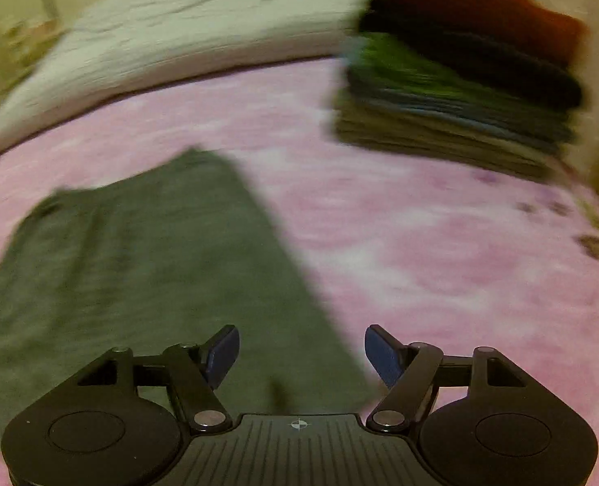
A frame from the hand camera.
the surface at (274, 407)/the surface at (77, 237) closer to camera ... The surface at (274, 407)
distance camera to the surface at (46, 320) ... 9.1 in
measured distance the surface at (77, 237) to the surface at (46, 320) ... 4.2 in
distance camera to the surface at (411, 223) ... 10.9 in
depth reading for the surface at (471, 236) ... 10.2 in
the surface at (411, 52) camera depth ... 10.0 in
